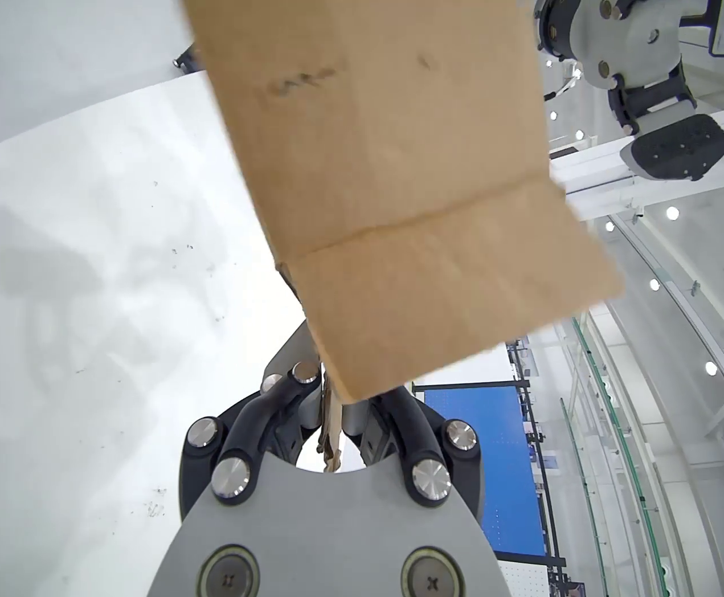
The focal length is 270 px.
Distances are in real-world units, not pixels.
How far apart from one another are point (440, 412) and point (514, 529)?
1032mm

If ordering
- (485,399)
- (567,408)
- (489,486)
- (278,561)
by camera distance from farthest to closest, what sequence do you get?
1. (567,408)
2. (485,399)
3. (489,486)
4. (278,561)

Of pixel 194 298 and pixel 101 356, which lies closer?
pixel 101 356

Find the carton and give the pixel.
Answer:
(407, 185)

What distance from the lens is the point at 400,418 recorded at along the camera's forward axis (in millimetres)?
77

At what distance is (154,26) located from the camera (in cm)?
104.3

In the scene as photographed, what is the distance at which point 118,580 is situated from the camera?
0.189 meters

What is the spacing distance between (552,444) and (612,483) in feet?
3.110

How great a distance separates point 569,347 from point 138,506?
21.554 ft

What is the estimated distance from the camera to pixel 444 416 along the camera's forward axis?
2755mm

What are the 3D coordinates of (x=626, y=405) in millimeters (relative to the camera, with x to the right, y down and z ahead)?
(3898, 1600, 4026)

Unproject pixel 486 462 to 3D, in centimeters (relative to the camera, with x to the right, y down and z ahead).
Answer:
(103.9, 141.7, 235.7)

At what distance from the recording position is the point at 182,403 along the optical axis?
270mm

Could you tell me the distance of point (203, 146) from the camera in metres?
0.351

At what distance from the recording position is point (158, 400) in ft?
0.821

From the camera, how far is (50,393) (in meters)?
0.181

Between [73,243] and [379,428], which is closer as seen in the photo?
[379,428]

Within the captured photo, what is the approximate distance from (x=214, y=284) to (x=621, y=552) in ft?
21.112
